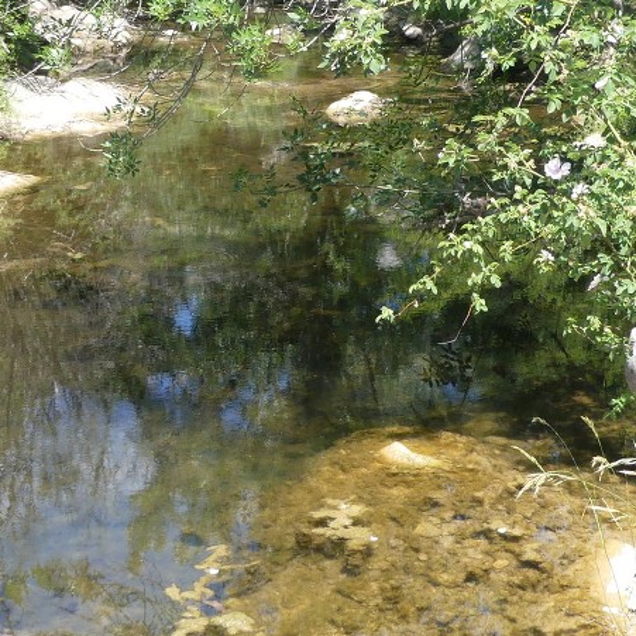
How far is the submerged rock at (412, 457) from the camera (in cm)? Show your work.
Opposite edges: (386, 445), (432, 467)
Physical size ≈ 30.0 cm
Size in pixels = √((432 − 386)² + (467 − 445)²) = 51 px
Focal length ≈ 1230 px
Distance = focal length × physical size / size in pixels = 1230 × 30.0 / 51 = 723.5 cm
